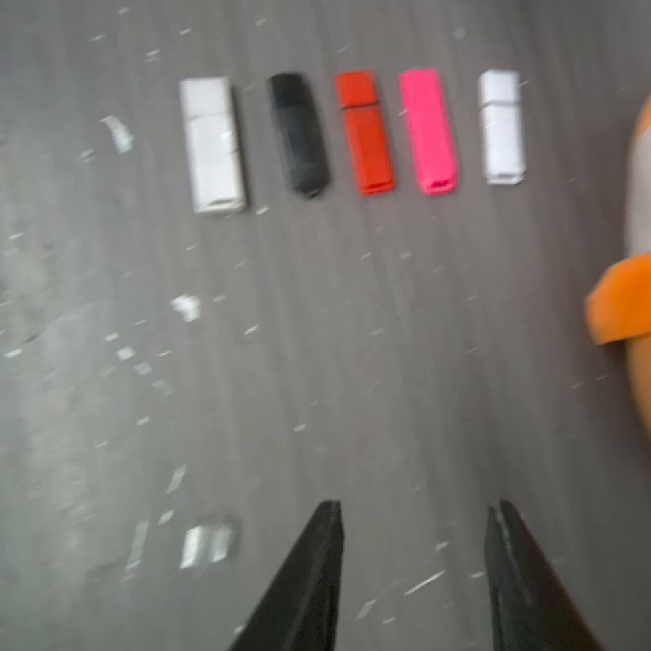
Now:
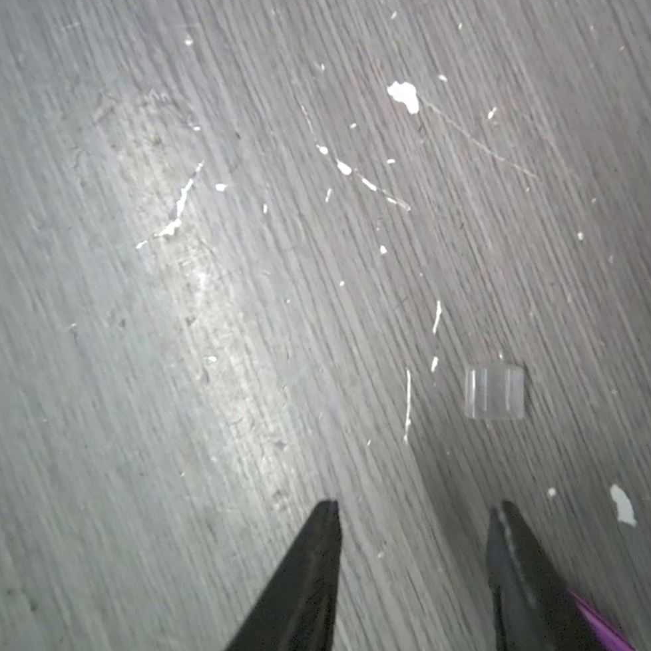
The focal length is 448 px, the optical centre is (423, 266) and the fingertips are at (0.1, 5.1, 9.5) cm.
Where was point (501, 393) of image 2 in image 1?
[209, 548]
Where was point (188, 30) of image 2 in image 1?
[17, 227]
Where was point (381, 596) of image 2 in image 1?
out of view
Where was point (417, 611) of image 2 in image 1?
out of view
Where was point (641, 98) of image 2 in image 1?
[358, 337]
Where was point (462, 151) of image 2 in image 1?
[222, 355]
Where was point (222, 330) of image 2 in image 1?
out of view
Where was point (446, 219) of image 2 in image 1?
[199, 403]
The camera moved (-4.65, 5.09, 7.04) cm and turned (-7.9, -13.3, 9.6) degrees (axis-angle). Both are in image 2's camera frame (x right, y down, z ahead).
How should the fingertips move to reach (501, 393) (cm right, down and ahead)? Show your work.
Match in image 1: (209, 548)
Lens distortion: small
Corrected for the turn = (209, 548) rotated by (7.9, 13.3, -9.6) degrees = (373, 473)
Parallax in x = 373 - 501 = -128 px
Pixels from centre = 373 - 423 = -50 px
Depth = (focal length * move right - pixels from centre * move ahead) / parallax = (448 * (-4.65) - (-50) * 7.04) / (-128) = (-2083.2 - (-352)) / (-128) = -1731.2 / (-128) = 13.5 cm
Right of the camera: about 2.4 cm
Down from the camera: about 3.6 cm
From the fingertips = (right, down, depth) - fingertips = (2.4, 3.6, 13.5) - (0.1, 5.1, 9.5) = (2.3, -1.5, 4.0) cm
Between the fingers? no
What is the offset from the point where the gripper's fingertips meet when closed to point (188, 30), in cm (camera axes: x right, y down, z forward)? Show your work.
Match in image 1: (17, 227)
Lens distortion: small
Corrected for the turn = (17, 227) rotated by (7.9, 13.3, -9.6) degrees = (167, 226)
Parallax in y = 226 - 30 = 196 px
Pixels from centre = 226 - 266 = -40 px
Depth = (focal length * move down - pixels from centre * move ahead) / parallax = (448 * 5.09 - (-40) * 7.04) / 196 = (2280.32 - (-281.6)) / 196 = 2561.92 / 196 = 13.1 cm
Right of the camera: about -6.8 cm
Down from the camera: about -6.4 cm
From the fingertips = (right, down, depth) - fingertips = (-6.8, -6.4, 13.1) - (0.1, 5.1, 9.5) = (-6.9, -11.5, 3.6) cm
Between the fingers? no
